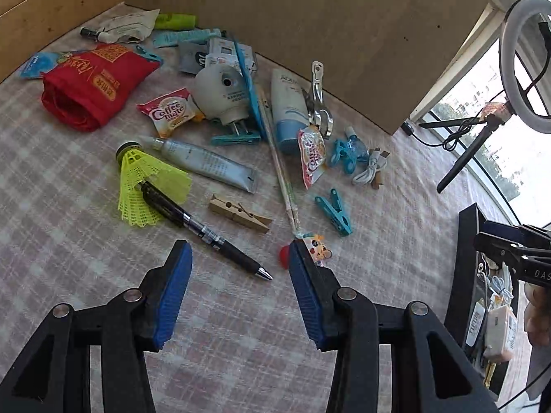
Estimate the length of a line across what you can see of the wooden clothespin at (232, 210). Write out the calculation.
Physical span ≈ 5.6 cm
Edges: (210, 200), (269, 227)
Span in the image = √((269 − 210)² + (227 − 200)²) = 65 px
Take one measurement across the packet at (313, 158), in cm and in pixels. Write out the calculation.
Physical span ≈ 6.0 cm
Edges: (309, 126), (316, 180)
Span in the image = √((316 − 309)² + (180 − 126)²) = 54 px
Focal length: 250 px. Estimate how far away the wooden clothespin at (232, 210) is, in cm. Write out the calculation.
Distance from the camera = focal length × physical span / span in the image = 250 × 5.6 / 65 = 21.5 cm
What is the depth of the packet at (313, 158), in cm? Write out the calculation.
Distance from the camera = focal length × physical span / span in the image = 250 × 6.0 / 54 = 27.8 cm
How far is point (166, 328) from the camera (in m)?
0.072
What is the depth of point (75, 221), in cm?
18.1
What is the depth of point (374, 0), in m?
0.249
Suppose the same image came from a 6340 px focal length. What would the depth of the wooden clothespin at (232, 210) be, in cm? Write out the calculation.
Distance from the camera = focal length × physical span / span in the image = 6340 × 5.6 / 65 = 546.2 cm
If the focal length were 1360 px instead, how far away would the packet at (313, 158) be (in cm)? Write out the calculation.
Distance from the camera = focal length × physical span / span in the image = 1360 × 6.0 / 54 = 151.1 cm
